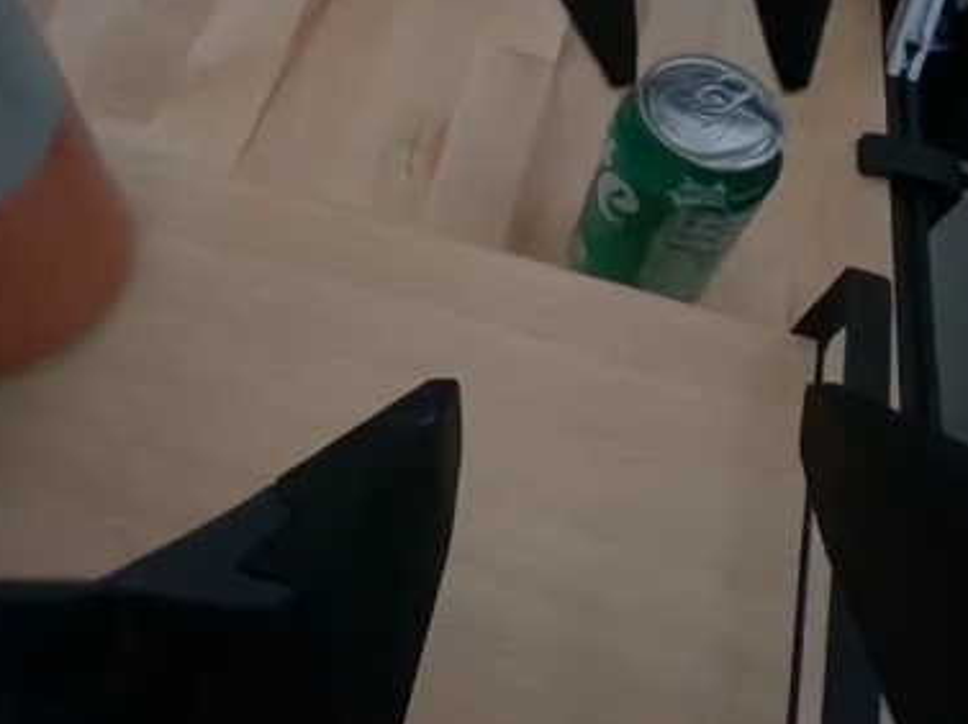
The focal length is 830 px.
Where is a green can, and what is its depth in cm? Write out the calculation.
Position in the image: (686, 178)
Opposite edges: (603, 148), (760, 204)
Span in pixels = √((760 - 603)² + (204 - 148)²) = 167 px
True span ≈ 6.1 cm
Distance from the camera = focal length × true span / span in pixels = 830 × 6.1 / 167 = 30.3 cm
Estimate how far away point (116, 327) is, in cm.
19.9
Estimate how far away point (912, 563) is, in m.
0.08
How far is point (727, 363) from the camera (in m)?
0.22
